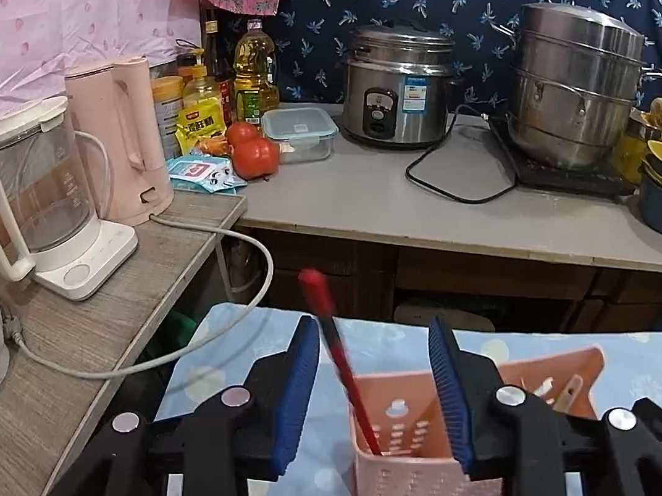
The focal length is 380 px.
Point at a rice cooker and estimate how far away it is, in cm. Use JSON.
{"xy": [400, 90], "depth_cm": 74.1}
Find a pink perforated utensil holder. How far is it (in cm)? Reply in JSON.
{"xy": [422, 461], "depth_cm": 17.9}
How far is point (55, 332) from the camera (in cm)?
30.8
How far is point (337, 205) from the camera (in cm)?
62.6
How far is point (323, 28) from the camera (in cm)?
97.1
